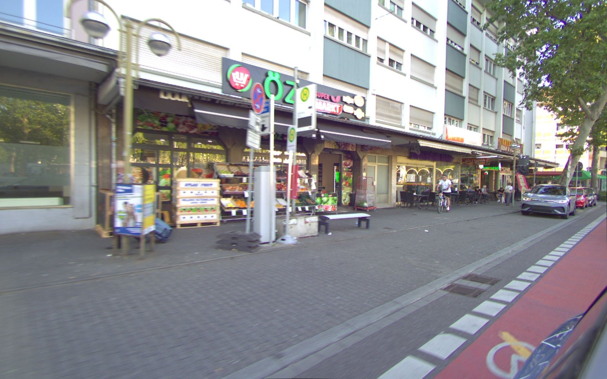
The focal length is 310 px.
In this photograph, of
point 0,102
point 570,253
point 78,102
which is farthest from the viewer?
point 0,102

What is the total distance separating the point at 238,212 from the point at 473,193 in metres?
17.8

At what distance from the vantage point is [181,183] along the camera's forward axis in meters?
8.50

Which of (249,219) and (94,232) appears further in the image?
(94,232)

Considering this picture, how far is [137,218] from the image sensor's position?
5.39m

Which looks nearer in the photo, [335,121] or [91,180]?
[91,180]

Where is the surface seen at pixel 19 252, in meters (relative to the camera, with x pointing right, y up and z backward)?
(-4.83, -1.11, -5.42)

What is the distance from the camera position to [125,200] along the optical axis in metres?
5.50

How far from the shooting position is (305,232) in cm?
791

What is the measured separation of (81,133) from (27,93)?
156 cm

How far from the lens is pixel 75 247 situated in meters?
5.90

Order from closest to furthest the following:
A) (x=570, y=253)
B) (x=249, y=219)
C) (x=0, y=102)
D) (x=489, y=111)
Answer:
1. (x=249, y=219)
2. (x=570, y=253)
3. (x=0, y=102)
4. (x=489, y=111)

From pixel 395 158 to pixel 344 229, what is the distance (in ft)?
29.7

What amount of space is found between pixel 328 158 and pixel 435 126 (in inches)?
313

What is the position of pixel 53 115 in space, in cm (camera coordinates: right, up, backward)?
(-821, 227, -1049)

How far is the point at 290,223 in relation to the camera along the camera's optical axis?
761 centimetres

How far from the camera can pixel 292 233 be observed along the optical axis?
300 inches

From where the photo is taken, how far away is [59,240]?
640 centimetres

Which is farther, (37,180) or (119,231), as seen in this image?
(37,180)

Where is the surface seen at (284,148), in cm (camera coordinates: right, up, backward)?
(-88, 211, -1846)

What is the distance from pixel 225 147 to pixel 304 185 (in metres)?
3.09

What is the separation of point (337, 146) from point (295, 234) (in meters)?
6.95

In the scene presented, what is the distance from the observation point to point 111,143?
8.11 metres
